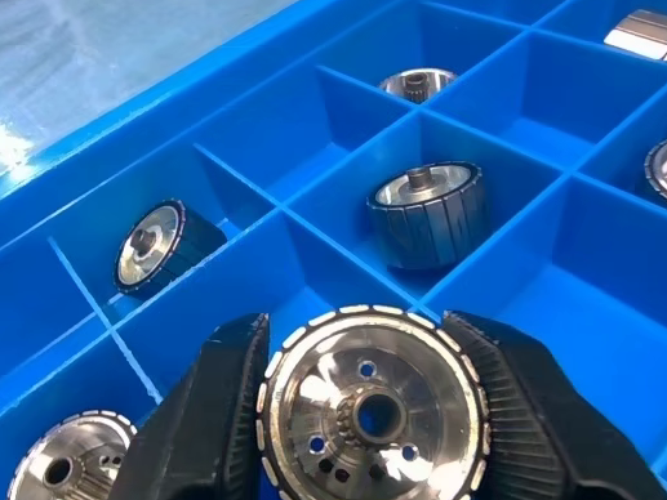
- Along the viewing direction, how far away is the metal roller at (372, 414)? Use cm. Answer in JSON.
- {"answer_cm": 7.9}
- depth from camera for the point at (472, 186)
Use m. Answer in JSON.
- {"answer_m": 0.147}
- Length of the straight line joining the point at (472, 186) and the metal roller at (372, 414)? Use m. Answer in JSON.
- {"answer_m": 0.087}
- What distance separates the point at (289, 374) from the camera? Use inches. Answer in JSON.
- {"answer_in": 3.2}
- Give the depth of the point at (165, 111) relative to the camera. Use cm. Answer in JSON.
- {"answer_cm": 15.4}
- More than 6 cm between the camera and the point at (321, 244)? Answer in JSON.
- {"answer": true}
